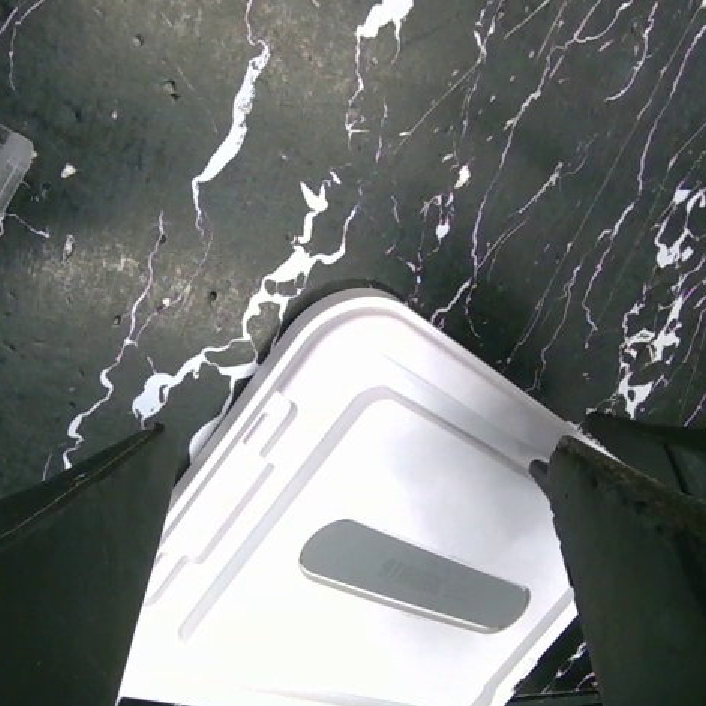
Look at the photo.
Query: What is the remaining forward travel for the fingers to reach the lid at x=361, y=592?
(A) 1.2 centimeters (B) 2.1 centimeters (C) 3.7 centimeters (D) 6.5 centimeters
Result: C
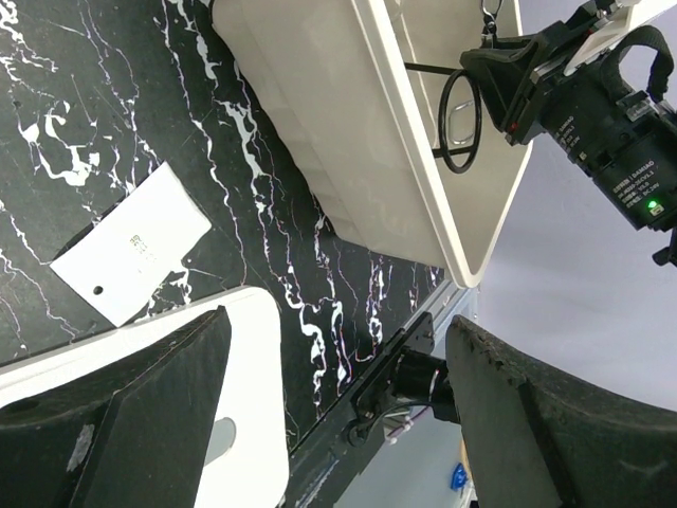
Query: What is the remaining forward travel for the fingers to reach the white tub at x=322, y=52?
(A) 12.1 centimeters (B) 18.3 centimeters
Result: B
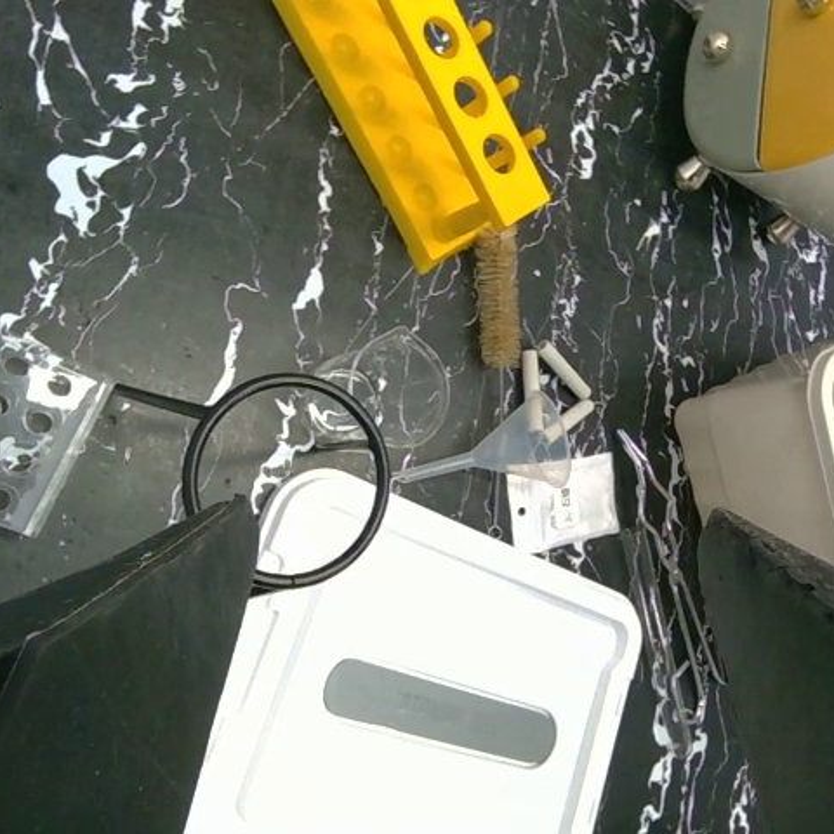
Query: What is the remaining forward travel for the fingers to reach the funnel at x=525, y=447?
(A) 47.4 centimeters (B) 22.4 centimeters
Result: B
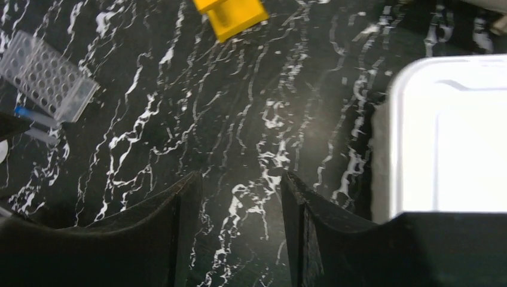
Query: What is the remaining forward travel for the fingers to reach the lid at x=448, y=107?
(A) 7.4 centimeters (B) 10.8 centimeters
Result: A
